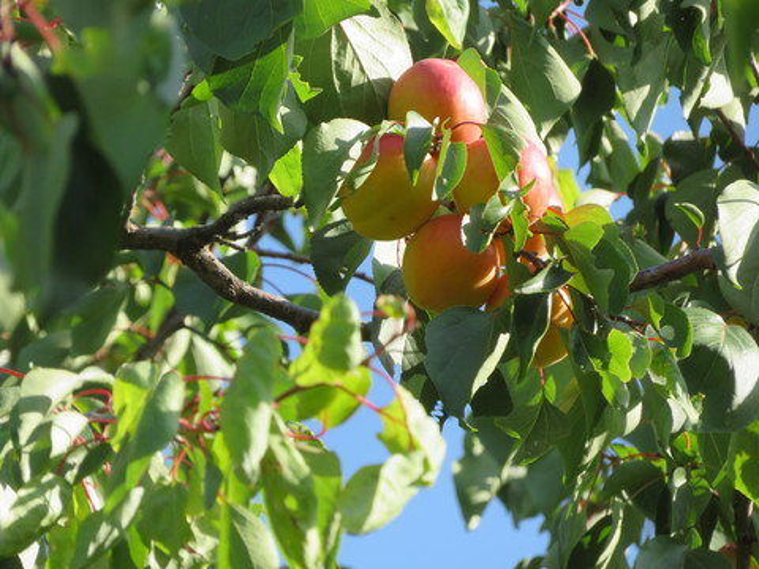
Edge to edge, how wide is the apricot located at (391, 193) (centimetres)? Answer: 4.2 centimeters wide.
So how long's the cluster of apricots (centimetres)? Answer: 12.7 centimeters.
